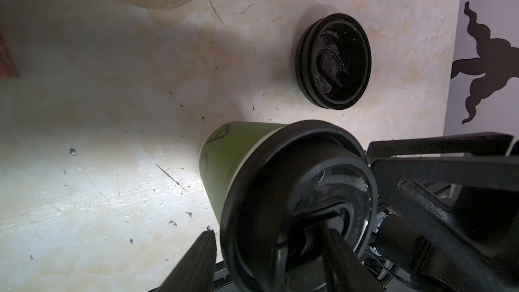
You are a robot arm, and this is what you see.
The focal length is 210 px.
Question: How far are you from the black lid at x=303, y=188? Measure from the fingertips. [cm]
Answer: Roughly 3.2 centimetres.

